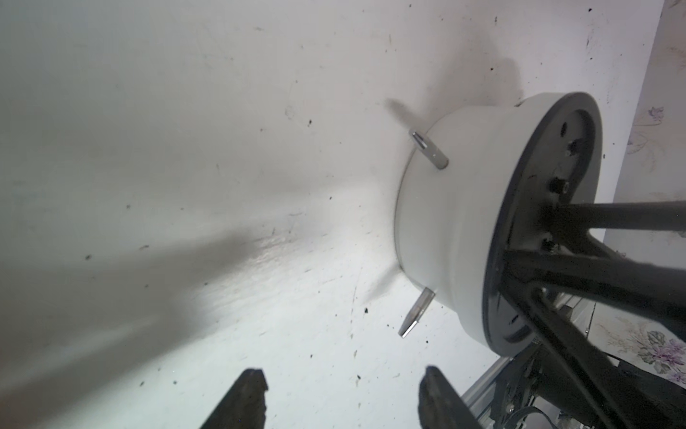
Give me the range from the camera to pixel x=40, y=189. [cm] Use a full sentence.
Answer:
Pixel x=40, y=189 is at a depth of 7.4 centimetres.
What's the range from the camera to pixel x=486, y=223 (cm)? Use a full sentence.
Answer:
The camera is separated from pixel x=486, y=223 by 12.5 centimetres.
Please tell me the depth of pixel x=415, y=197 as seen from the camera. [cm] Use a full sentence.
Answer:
The picture puts pixel x=415, y=197 at a depth of 14.9 centimetres.
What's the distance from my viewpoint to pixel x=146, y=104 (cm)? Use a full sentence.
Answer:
Pixel x=146, y=104 lies at roughly 8.2 centimetres from the camera.
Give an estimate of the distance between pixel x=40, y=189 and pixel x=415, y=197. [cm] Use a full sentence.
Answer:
The direct distance between pixel x=40, y=189 and pixel x=415, y=197 works out to 12.7 centimetres.
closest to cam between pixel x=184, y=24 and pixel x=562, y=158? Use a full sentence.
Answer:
Between pixel x=184, y=24 and pixel x=562, y=158, the lens is nearest to pixel x=184, y=24.
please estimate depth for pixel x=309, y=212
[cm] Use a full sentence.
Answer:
Pixel x=309, y=212 is at a depth of 12.5 centimetres.
